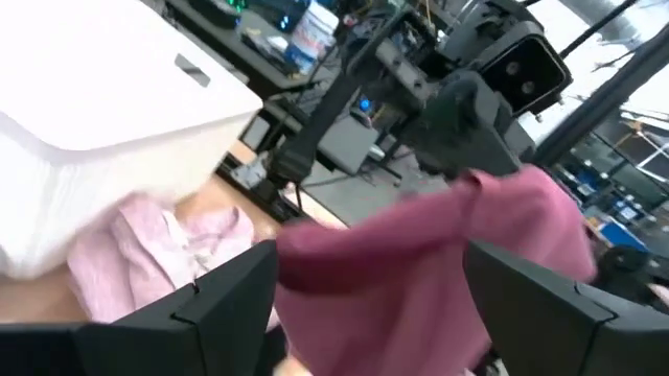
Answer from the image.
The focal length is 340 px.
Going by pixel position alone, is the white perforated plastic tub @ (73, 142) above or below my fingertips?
Above
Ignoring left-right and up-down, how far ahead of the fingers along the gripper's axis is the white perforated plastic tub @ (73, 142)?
17.5 centimeters
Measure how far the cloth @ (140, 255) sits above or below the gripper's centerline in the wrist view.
Down by 14.3 centimeters
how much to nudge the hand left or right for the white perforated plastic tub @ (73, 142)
Left by 22.8 centimeters
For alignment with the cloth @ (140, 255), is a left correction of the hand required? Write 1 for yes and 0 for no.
1
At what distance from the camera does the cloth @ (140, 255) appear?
38.2 centimeters
